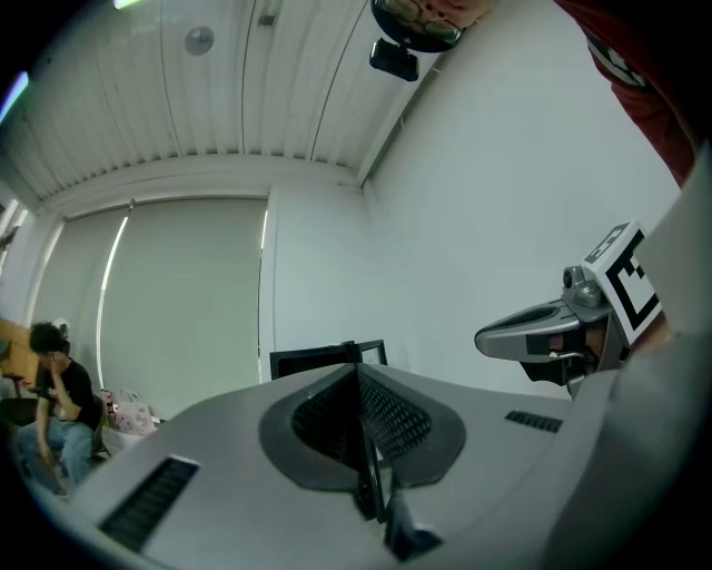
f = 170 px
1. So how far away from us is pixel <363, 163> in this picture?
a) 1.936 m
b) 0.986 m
a)
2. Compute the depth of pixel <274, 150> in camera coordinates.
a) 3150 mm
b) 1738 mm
b)
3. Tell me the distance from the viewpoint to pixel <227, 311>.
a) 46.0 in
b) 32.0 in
a)
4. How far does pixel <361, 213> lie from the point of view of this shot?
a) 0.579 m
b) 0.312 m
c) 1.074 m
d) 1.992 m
d)
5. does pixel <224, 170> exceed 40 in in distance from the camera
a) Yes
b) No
a)
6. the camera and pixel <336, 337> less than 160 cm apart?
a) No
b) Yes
b)
